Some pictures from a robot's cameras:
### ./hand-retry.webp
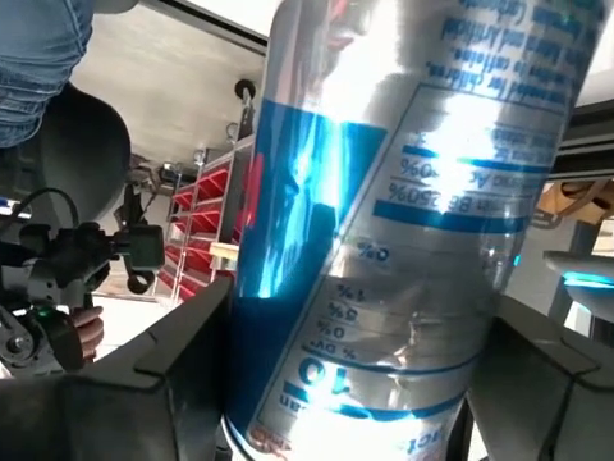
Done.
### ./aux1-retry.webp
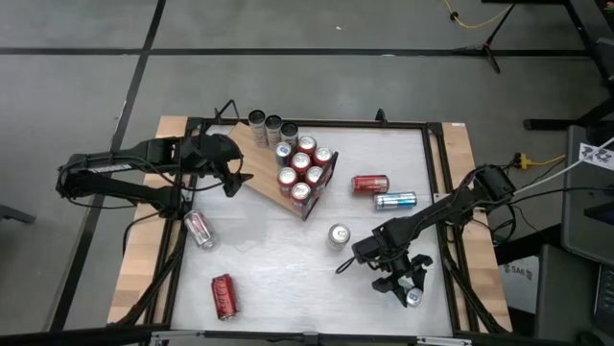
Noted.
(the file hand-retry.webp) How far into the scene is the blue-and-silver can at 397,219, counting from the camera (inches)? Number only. 2.7
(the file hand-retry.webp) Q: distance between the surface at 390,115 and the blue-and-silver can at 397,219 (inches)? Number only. 0.7
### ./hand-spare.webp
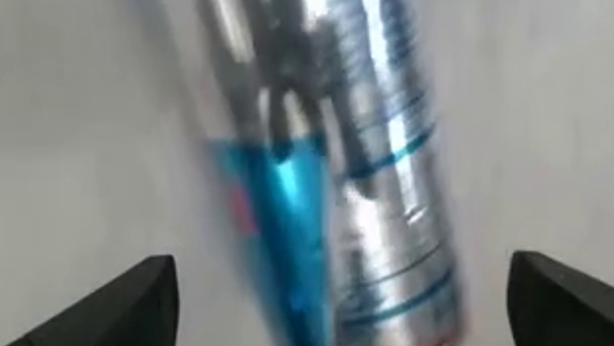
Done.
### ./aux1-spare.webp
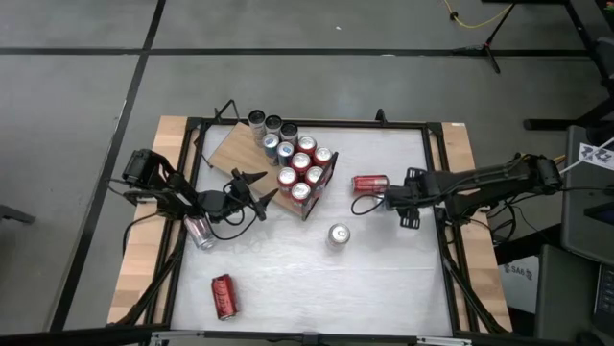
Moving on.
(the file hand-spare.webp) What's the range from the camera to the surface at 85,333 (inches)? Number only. 2.9
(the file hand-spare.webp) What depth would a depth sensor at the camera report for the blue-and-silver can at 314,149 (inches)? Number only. 5.0
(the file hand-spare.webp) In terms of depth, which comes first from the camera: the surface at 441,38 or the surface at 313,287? surface at 313,287
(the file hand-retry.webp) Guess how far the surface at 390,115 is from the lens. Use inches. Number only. 2.6
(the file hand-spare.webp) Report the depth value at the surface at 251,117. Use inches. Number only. 4.9
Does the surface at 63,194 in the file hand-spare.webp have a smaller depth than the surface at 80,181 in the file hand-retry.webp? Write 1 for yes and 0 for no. 1
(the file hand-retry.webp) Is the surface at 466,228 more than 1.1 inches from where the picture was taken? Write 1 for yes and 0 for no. 1
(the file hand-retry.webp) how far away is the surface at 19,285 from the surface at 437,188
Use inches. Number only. 18.3
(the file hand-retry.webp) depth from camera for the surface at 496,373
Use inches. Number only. 3.6
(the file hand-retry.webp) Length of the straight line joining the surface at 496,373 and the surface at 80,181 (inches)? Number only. 22.7
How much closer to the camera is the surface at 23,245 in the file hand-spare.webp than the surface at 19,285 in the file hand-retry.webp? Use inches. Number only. 9.9
